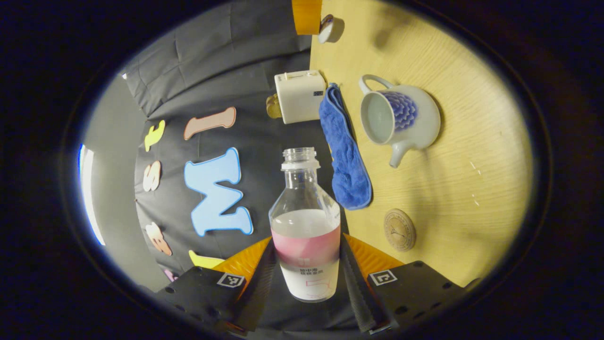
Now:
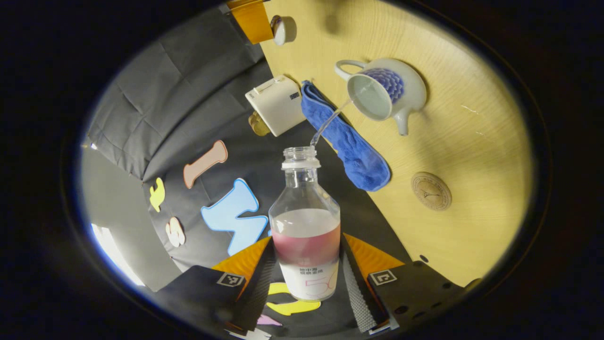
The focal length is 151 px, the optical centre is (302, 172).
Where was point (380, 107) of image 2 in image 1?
[382, 130]
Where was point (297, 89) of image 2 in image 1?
[323, 88]
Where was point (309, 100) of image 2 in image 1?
[328, 102]
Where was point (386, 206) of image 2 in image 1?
[355, 228]
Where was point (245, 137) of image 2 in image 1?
[257, 113]
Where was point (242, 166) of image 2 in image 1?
[241, 138]
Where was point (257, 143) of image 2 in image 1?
[265, 123]
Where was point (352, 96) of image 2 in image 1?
[363, 112]
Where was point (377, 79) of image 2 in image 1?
[391, 102]
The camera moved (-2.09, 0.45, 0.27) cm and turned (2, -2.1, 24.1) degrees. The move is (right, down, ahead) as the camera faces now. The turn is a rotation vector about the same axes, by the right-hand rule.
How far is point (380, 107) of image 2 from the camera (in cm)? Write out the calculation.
Same point in image 1: (382, 130)
Lens distortion: too large to triangulate
Estimated depth ≈ 13.8 cm
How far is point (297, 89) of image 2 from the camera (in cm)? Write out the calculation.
Same point in image 1: (323, 88)
Lens distortion: too large to triangulate
Estimated depth ≈ 43.6 cm
